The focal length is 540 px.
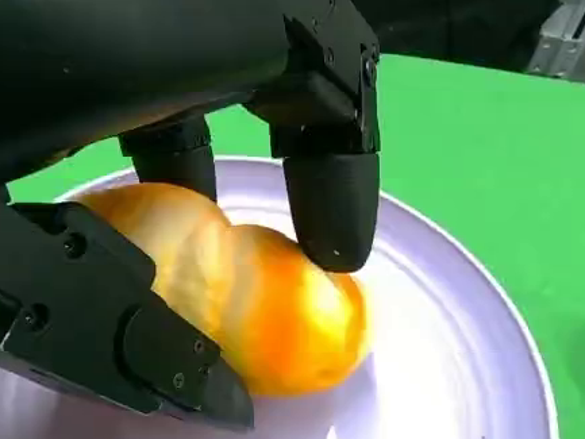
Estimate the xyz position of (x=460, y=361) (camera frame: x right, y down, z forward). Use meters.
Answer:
(0.063, 0.054, 0.200)

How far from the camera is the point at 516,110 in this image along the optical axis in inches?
16.93

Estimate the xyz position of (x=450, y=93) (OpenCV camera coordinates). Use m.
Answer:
(0.129, -0.103, 0.433)

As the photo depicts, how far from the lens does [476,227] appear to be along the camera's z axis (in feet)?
0.95

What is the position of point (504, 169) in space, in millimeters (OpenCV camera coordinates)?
(138, -33, 346)

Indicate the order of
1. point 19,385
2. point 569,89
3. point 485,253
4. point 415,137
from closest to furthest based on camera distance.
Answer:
point 19,385 < point 485,253 < point 415,137 < point 569,89

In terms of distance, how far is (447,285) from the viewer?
22.2cm

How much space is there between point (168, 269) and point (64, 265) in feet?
0.13

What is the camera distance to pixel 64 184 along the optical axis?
10.34 inches

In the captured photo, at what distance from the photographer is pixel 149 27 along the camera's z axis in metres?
0.07

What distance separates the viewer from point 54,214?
89 mm

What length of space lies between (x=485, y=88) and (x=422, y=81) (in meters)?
0.06

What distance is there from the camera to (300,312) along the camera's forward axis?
0.442ft

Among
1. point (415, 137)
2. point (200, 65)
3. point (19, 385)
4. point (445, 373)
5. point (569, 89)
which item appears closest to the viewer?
point (200, 65)

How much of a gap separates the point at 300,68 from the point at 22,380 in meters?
0.13

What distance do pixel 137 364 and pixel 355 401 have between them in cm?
11.0

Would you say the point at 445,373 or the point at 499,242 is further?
the point at 499,242

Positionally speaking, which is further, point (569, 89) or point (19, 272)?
point (569, 89)

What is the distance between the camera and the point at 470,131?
1.257 ft

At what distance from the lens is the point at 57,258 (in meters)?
0.09

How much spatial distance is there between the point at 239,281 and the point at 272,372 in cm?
2.5

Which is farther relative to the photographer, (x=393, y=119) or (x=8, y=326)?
(x=393, y=119)

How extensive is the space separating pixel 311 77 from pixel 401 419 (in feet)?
0.41
